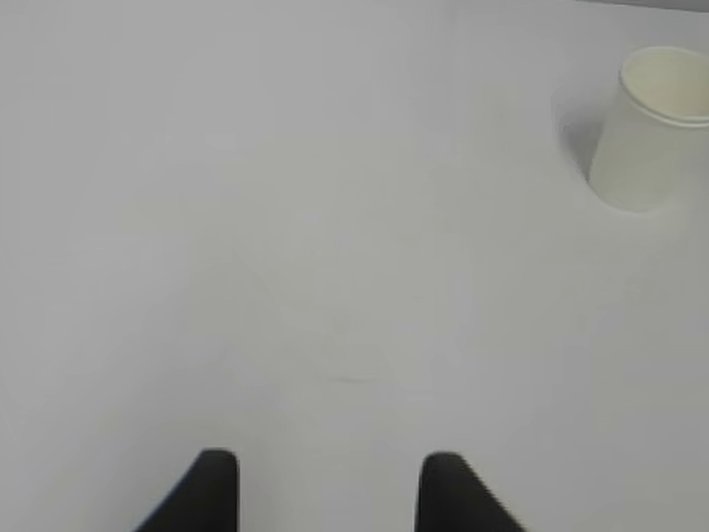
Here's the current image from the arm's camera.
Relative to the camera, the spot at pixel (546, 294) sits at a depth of 46.7 cm.
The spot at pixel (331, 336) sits 43.0 cm from the camera.
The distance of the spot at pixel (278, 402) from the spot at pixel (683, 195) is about 32.1 cm.
